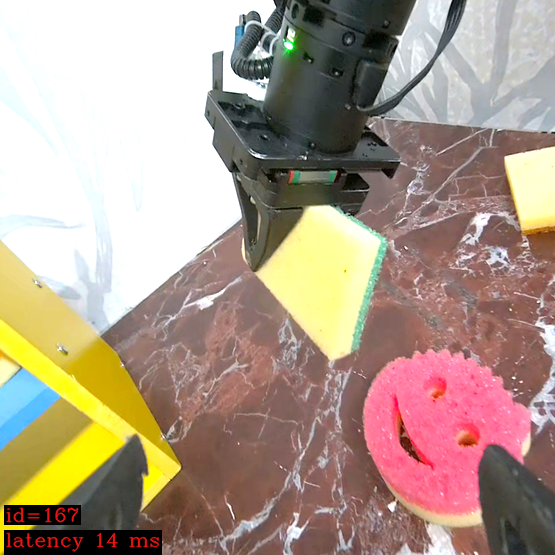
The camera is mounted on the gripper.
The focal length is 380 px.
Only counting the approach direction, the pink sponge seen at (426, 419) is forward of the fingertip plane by 0.118 metres.
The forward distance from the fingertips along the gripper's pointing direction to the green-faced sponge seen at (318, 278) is 0.118 metres.
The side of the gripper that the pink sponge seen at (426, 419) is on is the right.
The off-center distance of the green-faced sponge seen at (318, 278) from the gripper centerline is 0.007 metres right.
